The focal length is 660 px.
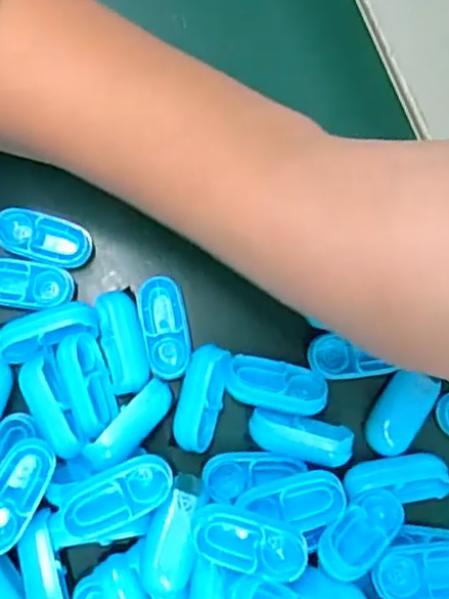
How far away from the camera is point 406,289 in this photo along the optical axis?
159 millimetres

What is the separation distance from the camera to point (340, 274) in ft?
0.539

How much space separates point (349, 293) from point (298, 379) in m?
0.069

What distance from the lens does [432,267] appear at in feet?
0.508

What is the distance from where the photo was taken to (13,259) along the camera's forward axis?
225 millimetres

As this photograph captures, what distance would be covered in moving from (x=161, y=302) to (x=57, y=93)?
3.33 inches

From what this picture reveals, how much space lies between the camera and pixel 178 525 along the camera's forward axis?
20.7 cm

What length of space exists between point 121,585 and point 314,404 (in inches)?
3.19

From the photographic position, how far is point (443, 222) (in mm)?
154

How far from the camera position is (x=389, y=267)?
0.159 meters

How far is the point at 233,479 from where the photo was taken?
22.3 cm

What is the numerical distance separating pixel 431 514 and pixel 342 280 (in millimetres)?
105

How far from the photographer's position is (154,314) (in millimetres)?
230

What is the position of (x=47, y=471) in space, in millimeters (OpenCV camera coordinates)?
(-55, 51, 211)

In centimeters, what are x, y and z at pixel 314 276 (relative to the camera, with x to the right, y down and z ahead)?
(2.2, -0.7, 16.7)

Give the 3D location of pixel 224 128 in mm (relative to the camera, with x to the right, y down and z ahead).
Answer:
(0, -46, 170)

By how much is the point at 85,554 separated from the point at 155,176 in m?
0.126
